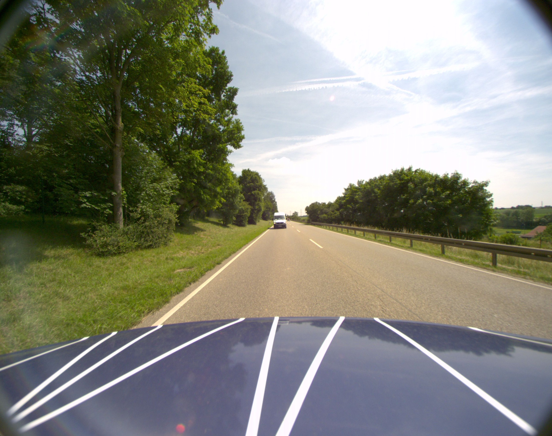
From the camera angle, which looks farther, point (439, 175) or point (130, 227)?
point (439, 175)

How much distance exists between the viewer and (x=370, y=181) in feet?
122

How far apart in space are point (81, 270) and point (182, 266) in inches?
125

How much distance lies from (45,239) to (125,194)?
3441 mm

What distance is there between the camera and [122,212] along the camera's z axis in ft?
31.7

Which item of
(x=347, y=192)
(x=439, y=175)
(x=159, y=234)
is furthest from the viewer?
(x=347, y=192)

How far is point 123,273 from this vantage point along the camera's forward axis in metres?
6.76

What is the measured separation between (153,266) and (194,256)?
336 cm

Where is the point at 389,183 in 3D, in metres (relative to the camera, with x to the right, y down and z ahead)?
(15.45, -5.05, 26.62)

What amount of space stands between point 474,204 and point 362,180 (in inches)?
893

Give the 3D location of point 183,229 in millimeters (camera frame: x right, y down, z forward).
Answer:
(-8984, 872, 18500)

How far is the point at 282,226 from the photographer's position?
30504 mm

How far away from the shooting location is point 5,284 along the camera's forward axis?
5.05 meters

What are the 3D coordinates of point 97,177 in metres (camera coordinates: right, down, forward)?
(-17.49, -4.11, 18.84)

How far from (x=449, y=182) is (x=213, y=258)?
26241 mm

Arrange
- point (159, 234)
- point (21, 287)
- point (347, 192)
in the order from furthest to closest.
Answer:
point (347, 192)
point (159, 234)
point (21, 287)

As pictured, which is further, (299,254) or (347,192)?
(347,192)

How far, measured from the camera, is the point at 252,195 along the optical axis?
4828 centimetres

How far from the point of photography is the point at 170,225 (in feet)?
38.5

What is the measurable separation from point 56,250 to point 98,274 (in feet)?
9.89

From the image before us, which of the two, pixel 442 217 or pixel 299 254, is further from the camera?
pixel 442 217

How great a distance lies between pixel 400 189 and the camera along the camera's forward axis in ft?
86.5

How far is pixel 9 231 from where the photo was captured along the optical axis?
8.14 metres
